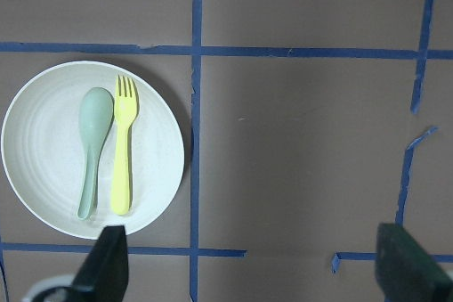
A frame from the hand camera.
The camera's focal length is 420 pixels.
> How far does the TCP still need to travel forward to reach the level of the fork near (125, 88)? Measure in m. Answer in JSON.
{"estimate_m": 0.295}
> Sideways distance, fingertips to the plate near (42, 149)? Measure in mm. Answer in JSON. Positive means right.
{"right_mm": -221}
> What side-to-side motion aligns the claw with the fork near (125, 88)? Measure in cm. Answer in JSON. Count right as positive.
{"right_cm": -12.0}
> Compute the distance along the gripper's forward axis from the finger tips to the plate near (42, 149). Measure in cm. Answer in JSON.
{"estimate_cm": 30.5}
